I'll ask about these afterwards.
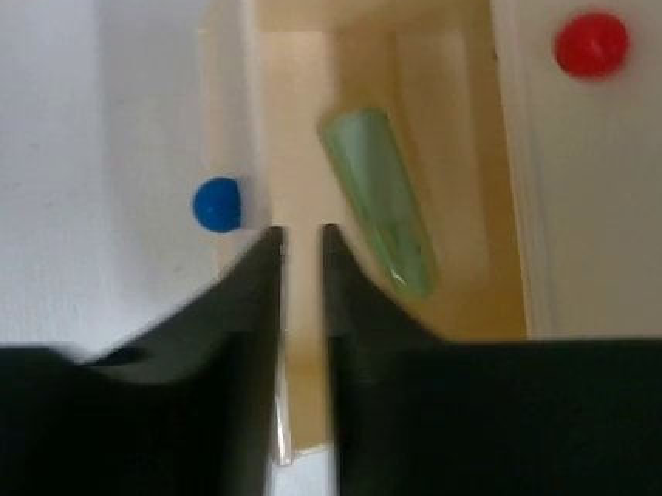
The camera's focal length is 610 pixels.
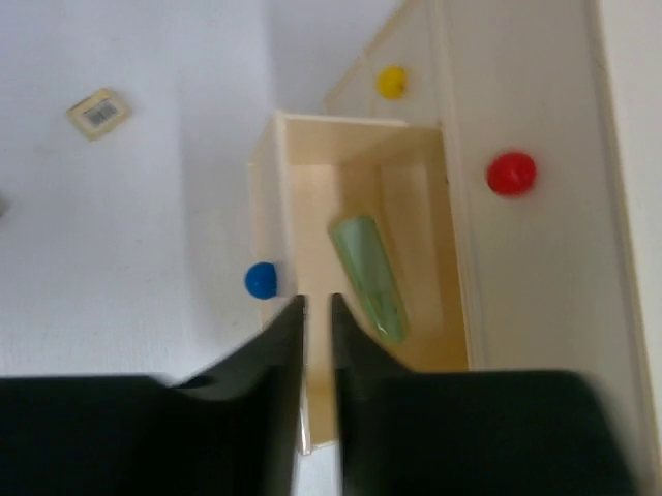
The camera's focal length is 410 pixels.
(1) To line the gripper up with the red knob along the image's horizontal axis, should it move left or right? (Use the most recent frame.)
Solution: right
